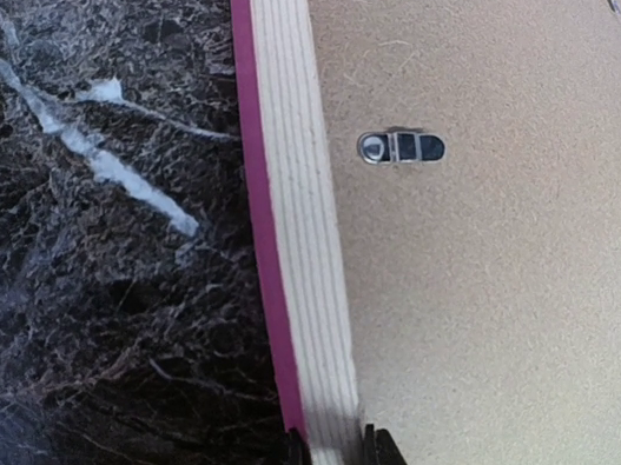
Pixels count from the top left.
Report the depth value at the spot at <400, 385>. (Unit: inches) around 4.2 in
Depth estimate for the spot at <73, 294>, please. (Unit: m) around 0.084 m
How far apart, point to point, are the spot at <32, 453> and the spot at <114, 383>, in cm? around 3.3 cm
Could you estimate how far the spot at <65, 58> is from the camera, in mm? around 82 mm
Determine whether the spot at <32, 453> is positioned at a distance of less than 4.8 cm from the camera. no
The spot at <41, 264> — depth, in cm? around 8.1 cm
